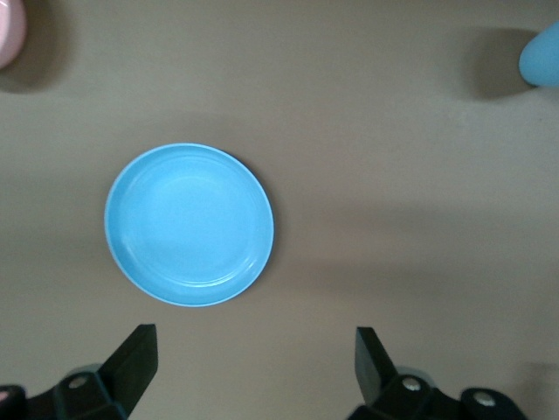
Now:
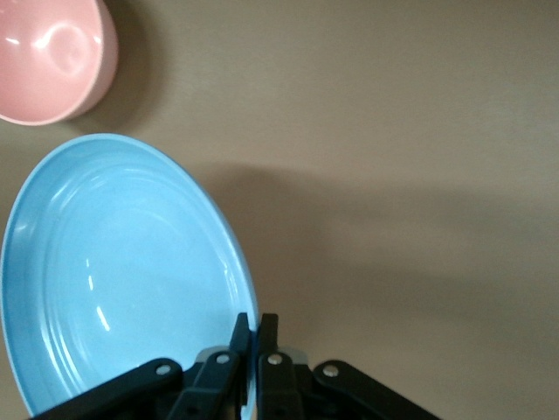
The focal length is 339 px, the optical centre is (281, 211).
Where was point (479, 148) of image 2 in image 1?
[313, 90]
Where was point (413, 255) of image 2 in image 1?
[275, 175]
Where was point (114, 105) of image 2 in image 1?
[28, 65]
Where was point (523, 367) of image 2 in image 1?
[365, 257]
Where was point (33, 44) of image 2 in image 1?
out of view
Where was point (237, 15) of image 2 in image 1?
out of view
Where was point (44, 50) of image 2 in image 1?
out of view
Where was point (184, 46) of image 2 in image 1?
[83, 17]
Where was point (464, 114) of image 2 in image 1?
[299, 64]
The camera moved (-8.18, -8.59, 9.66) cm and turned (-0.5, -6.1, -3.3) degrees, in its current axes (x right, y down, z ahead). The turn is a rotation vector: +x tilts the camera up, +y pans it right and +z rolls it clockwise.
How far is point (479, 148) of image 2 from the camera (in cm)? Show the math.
Match in image 1: (313, 90)
Lens distortion: small
With the camera's turn undone = (313, 90) rotated by (0.5, 6.1, 3.3) degrees = (357, 88)
Shift in x = 357 − 479 = -122 px
Pixels from centre = 357 − 281 = 76 px
Depth = (focal length × move right − pixels from centre × move ahead) / shift = (339 × (-8.18) − 76 × 9.66) / (-122) = (-2773.02 − 734.16) / (-122) = -3507.18 / (-122) = 28.7 cm
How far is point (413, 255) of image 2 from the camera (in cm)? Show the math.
Match in image 1: (275, 175)
Lens distortion: small
With the camera's turn undone = (275, 175) rotated by (0.5, 6.1, 3.3) degrees = (313, 173)
Shift in x = 313 − 413 = -100 px
Pixels from centre = 313 − 281 = 32 px
Depth = (focal length × move right − pixels from centre × move ahead) / shift = (339 × (-8.18) − 32 × 9.66) / (-100) = (-2773.02 − 309.12) / (-100) = -3082.14 / (-100) = 30.8 cm
